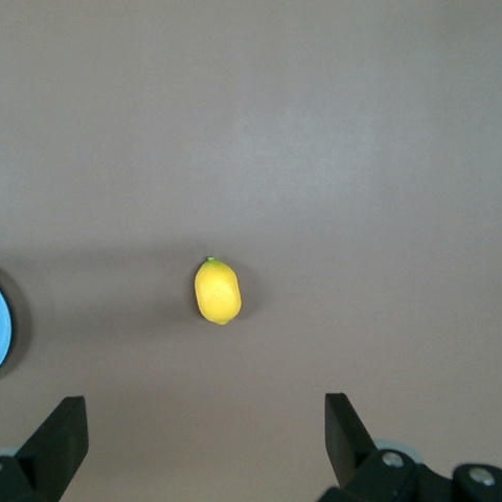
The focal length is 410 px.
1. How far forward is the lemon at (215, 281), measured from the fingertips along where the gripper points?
14 in
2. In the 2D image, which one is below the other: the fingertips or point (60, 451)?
point (60, 451)
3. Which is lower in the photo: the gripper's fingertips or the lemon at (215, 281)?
the gripper's fingertips
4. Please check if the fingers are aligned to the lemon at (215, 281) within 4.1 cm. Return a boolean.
true
